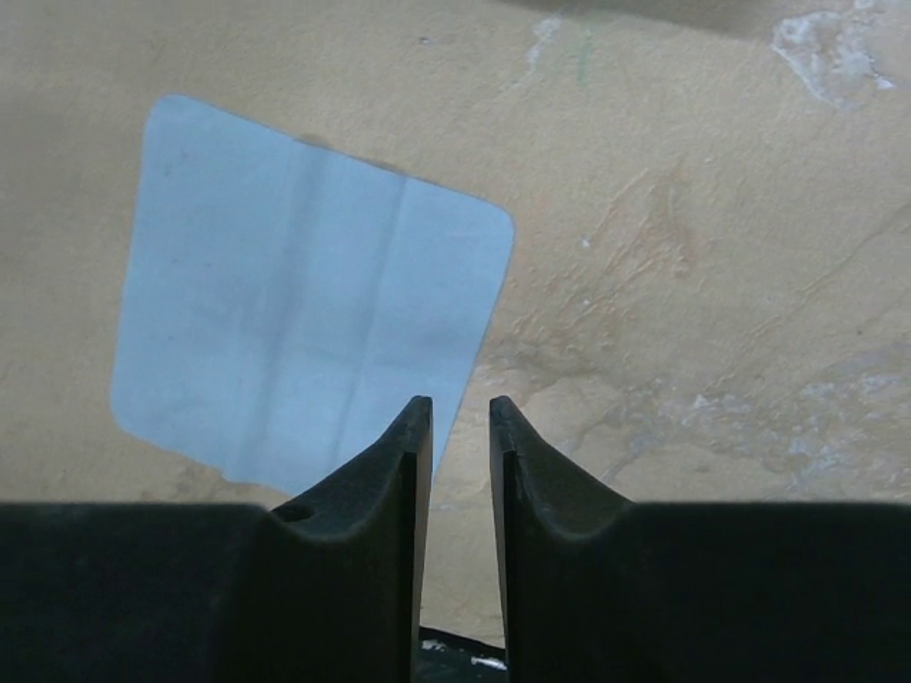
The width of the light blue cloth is 5.2 in.
